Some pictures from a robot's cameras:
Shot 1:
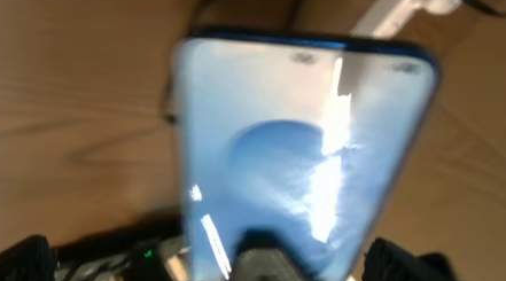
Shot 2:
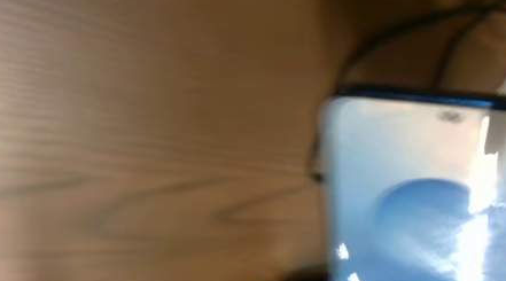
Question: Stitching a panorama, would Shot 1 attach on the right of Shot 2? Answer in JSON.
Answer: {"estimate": "yes"}

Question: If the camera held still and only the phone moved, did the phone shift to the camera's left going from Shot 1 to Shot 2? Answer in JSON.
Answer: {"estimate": "no"}

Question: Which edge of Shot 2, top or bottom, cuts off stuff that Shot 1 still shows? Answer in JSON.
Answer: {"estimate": "bottom"}

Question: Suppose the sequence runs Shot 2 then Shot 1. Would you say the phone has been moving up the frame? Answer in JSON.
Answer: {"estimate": "yes"}

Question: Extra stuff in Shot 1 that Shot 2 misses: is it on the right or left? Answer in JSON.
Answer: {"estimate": "right"}

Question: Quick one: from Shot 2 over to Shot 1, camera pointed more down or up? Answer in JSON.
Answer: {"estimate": "down"}

